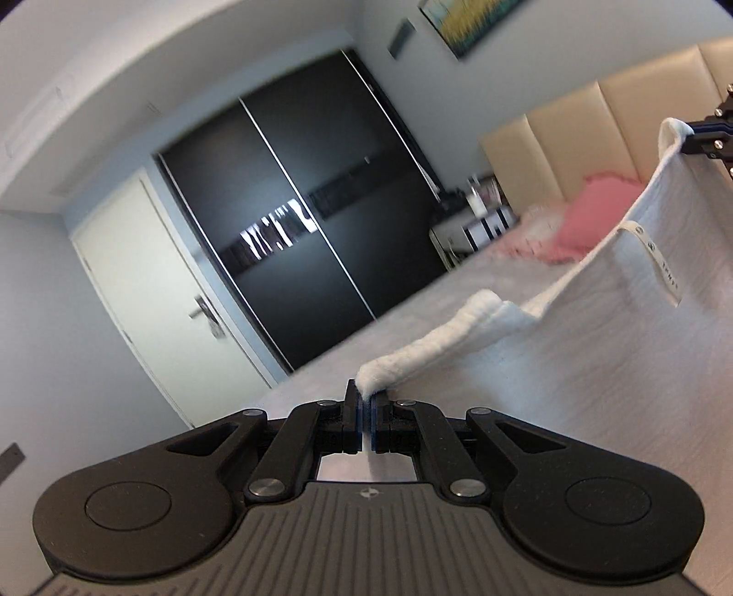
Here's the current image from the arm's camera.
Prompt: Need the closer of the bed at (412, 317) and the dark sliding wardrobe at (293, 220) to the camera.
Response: bed

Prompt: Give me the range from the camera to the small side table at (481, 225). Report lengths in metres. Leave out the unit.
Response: 1.76

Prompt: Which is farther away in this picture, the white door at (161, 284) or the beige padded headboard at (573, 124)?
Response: white door

